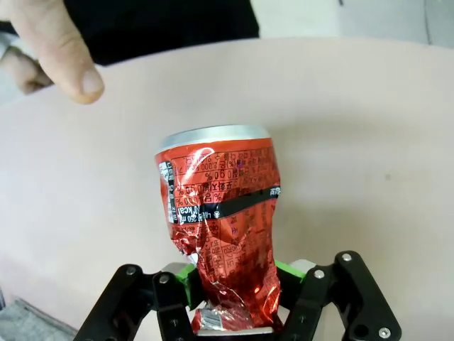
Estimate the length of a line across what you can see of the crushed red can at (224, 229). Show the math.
Actual span: about 4.2 cm
Opposite edges: (172, 238), (271, 223)
Apparent span = sqrt((271 - 172)^2 + (238 - 223)^2) = 100 px
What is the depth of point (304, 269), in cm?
11.6
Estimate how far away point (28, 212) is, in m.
0.239
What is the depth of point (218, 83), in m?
0.168
